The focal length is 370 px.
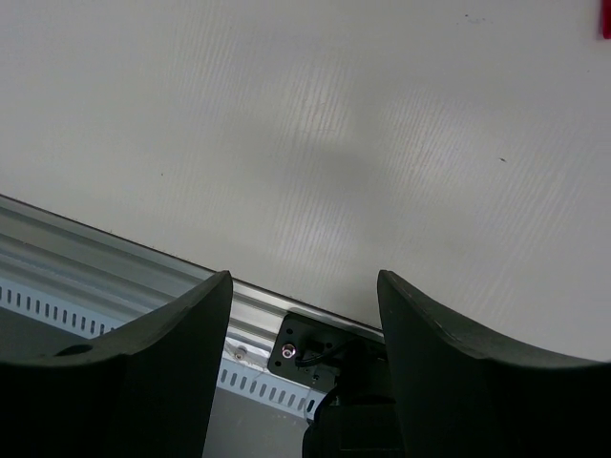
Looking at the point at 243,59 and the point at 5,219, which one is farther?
the point at 5,219

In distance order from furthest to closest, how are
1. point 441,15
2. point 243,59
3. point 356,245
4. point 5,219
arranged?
1. point 5,219
2. point 356,245
3. point 243,59
4. point 441,15

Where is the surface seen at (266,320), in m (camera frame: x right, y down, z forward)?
(-0.039, 0.085, 0.370)

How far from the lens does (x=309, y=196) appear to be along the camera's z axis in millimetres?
327

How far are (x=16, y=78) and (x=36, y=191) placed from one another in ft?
0.335

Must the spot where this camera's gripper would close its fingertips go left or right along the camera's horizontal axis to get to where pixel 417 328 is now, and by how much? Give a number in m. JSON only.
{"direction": "right", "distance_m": 0.030}

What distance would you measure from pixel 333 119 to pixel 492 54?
0.416ft

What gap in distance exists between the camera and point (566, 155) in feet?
0.951

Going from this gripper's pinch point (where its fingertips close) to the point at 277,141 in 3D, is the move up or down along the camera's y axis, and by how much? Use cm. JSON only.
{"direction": "up", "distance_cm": 9.6}

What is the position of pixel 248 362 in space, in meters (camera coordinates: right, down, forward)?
(-0.060, 0.132, 0.383)

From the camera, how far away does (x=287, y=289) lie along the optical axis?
0.358 meters

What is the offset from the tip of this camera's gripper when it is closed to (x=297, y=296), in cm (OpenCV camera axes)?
(-0.8, 4.2, 20.9)

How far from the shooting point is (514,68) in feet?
0.908

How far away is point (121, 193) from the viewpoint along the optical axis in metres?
0.350

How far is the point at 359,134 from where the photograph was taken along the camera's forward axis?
12.03 inches

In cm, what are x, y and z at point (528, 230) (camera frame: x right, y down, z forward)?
(18.7, -0.3, 31.1)

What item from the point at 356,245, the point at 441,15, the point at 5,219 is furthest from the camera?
the point at 5,219

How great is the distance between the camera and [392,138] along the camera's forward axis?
0.995 feet

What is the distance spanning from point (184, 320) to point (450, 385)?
6.4cm

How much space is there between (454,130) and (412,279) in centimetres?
13.2

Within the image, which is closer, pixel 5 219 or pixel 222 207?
pixel 222 207

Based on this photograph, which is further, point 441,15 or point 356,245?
point 356,245

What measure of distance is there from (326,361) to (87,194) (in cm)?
28.4

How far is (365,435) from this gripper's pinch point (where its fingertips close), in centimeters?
15.0

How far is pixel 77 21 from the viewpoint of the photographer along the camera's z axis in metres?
0.308

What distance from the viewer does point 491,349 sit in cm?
7.2

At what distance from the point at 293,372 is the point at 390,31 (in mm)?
321
